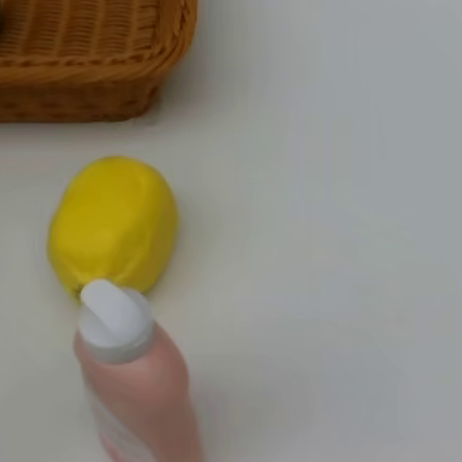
The gap from the gripper tips to the lemon is around 32.3 centimetres.
To grasp the pink bottle, the jaws have to slide left.
The pink bottle lies ahead of the gripper tips, along the gripper axis, by 17.7 centimetres.
